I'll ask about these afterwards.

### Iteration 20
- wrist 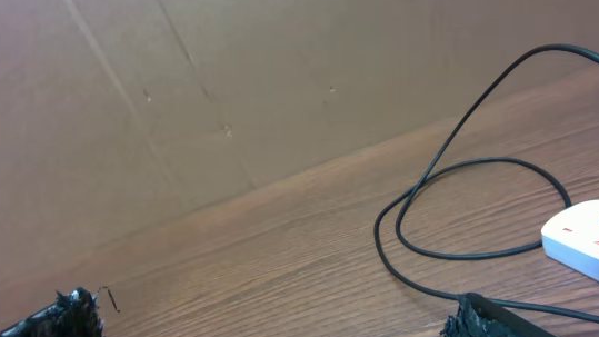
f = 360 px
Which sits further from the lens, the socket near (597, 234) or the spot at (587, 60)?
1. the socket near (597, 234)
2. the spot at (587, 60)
2. the spot at (587, 60)

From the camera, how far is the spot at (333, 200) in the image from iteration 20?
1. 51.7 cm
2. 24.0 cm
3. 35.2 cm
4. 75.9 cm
1. 51.7 cm

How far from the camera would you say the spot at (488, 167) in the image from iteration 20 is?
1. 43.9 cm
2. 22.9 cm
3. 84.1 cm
1. 43.9 cm


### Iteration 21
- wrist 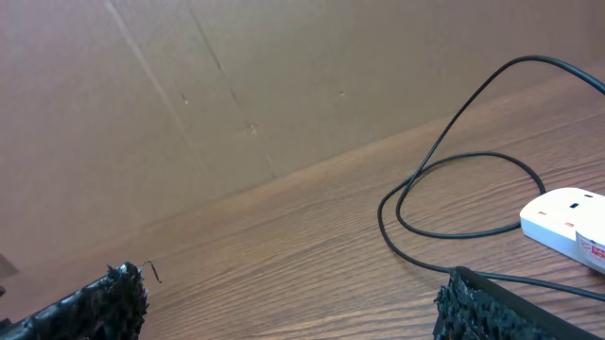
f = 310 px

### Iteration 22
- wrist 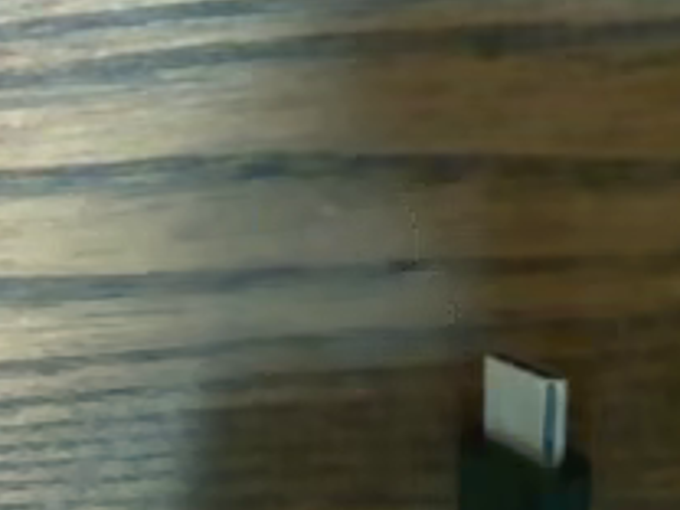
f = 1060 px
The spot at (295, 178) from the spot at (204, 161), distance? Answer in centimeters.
0.8 cm

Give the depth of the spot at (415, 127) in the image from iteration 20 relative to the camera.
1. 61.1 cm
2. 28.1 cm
1. 61.1 cm

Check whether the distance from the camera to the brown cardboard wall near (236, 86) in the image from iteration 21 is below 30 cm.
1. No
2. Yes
1. No

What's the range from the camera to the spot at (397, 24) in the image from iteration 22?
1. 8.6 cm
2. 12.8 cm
1. 8.6 cm

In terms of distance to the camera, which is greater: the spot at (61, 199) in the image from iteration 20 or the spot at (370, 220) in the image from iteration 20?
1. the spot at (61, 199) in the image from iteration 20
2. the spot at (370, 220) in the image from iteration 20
1. the spot at (61, 199) in the image from iteration 20

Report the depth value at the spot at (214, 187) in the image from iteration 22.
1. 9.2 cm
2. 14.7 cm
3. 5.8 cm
1. 9.2 cm

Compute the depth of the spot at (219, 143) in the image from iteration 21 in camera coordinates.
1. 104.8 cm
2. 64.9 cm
2. 64.9 cm

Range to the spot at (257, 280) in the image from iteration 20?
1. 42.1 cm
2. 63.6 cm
1. 42.1 cm

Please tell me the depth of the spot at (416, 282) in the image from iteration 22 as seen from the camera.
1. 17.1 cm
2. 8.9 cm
2. 8.9 cm

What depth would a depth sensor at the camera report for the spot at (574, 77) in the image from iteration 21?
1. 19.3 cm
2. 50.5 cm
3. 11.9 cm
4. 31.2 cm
2. 50.5 cm

